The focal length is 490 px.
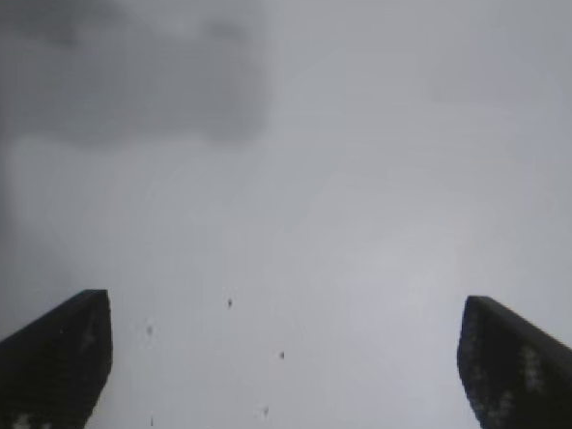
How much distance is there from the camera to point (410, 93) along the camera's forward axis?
273mm

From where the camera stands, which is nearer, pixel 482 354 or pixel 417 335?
pixel 482 354

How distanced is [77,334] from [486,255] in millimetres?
239

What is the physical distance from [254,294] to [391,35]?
0.164 meters

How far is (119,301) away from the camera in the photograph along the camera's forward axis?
0.287 meters

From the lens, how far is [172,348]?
0.954 feet

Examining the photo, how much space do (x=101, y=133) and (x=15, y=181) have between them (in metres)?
0.055

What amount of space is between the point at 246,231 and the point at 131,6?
138 millimetres

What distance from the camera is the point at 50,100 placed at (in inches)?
10.73

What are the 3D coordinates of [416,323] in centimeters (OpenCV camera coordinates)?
(7.6, 6.3, 28.9)

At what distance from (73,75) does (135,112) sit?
38mm

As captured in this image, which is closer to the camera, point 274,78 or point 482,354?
point 482,354

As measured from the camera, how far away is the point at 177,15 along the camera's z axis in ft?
0.878

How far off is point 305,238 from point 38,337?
198 mm

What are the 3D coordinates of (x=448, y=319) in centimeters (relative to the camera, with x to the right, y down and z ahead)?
(9.4, 6.0, 28.9)

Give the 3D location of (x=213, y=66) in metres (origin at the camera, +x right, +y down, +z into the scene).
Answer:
(-0.040, -0.082, 0.271)

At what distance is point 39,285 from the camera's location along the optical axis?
0.286m

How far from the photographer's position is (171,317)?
288 mm

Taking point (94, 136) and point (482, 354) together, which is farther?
point (94, 136)

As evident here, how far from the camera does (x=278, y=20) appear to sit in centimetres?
26.8

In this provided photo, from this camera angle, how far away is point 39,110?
10.76 inches
